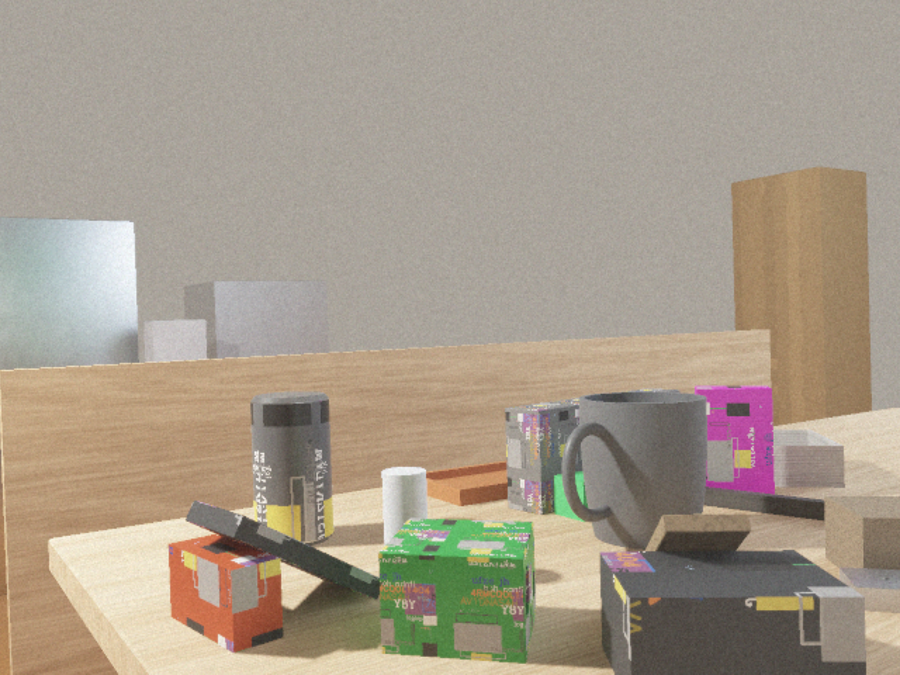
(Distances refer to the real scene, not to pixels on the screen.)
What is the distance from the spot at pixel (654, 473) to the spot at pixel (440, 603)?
25.0 cm
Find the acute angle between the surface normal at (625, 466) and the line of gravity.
87 deg
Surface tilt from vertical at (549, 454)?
0 deg
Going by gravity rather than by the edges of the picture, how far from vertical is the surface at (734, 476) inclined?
0 deg
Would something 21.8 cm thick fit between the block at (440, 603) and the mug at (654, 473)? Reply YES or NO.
NO
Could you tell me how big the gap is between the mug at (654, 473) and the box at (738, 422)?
10.0 cm
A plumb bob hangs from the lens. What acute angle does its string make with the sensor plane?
1 deg
